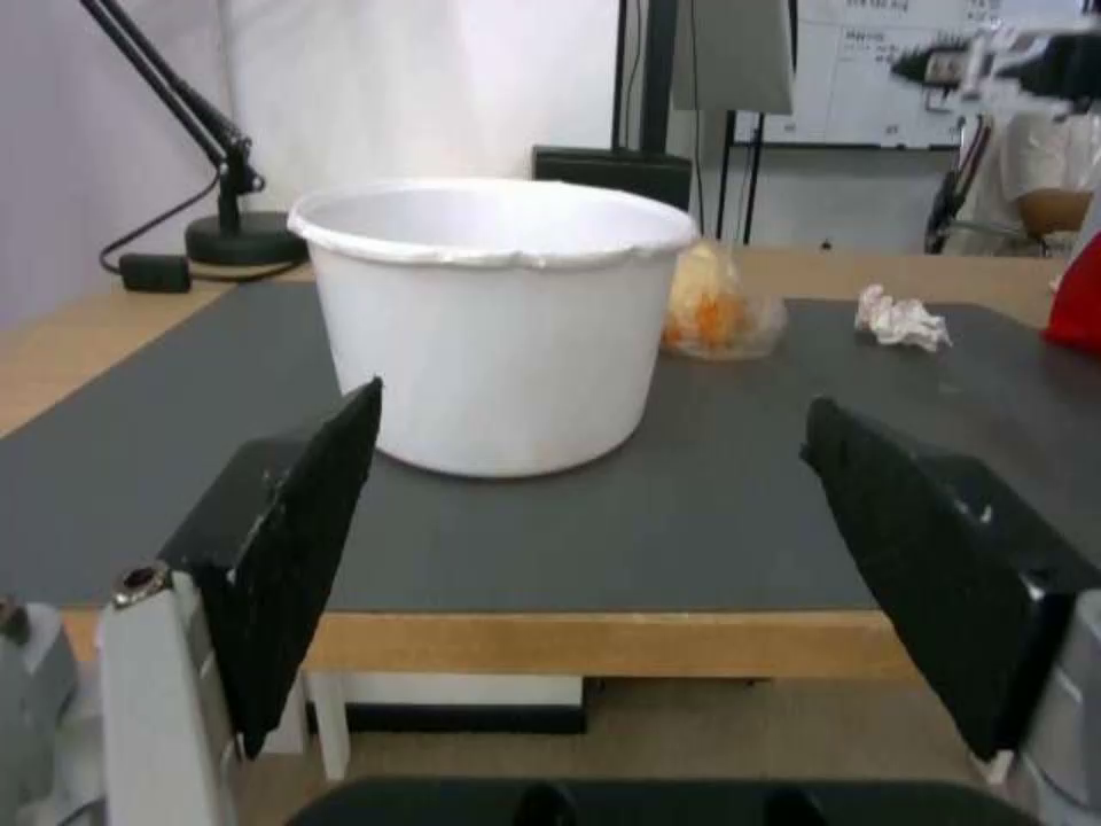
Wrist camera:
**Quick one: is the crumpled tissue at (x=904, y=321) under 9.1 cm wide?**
Yes.

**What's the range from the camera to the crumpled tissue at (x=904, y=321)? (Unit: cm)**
46.8 cm.

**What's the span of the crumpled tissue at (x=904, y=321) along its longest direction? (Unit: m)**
0.088 m.

